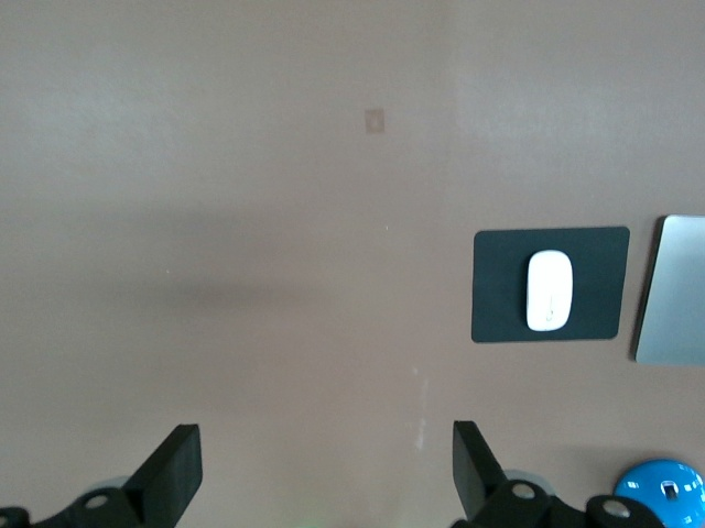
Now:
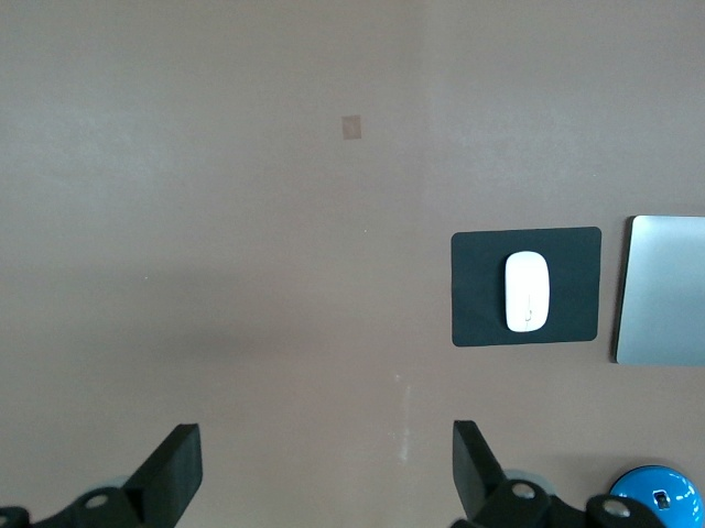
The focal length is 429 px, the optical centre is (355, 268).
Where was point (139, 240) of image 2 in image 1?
[159, 235]
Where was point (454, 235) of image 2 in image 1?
[477, 233]
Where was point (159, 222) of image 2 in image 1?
[179, 218]
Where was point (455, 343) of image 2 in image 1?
[474, 340]
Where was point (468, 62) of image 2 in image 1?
[500, 51]
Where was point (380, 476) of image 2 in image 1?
[396, 463]
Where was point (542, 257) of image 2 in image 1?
[566, 257]
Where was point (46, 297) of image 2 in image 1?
[71, 290]
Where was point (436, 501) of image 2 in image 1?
[450, 486]
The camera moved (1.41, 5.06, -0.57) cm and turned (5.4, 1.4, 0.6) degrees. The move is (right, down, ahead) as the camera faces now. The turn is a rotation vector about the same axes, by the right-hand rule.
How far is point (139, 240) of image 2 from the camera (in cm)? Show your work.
Match in image 1: (159, 235)
Lens distortion: small
Without the rotation = (159, 235) rotated by (-5.4, -1.4, -0.6) degrees = (147, 277)
Shift in y = 277 - 240 = 37 px
Pixels from centre = 277 - 268 = 9 px
Depth = (focal length * move down - pixels from centre * move ahead) / shift = (429 * 5.06 - 9 * (-0.57)) / 37 = (2170.74 - (-5.13)) / 37 = 2175.87 / 37 = 58.8 cm
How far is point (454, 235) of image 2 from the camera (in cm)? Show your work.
Match in image 1: (477, 233)
Lens distortion: small
Without the rotation = (477, 233) rotated by (-5.4, -1.4, -0.6) degrees = (465, 272)
Shift in y = 272 - 235 = 37 px
Pixels from centre = 272 - 268 = 4 px
Depth = (focal length * move down - pixels from centre * move ahead) / shift = (429 * 5.06 - 4 * (-0.57)) / 37 = (2170.74 - (-2.28)) / 37 = 2173.02 / 37 = 58.7 cm
